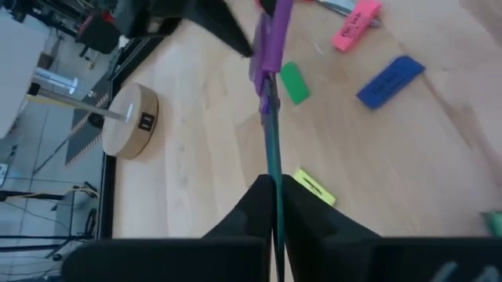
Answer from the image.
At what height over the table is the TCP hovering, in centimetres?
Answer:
12.0
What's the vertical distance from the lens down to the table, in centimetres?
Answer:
21.3
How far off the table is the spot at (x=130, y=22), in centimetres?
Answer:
15.1
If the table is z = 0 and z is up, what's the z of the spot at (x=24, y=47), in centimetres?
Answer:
18.5
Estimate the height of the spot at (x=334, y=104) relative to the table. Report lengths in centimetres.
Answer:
0.0
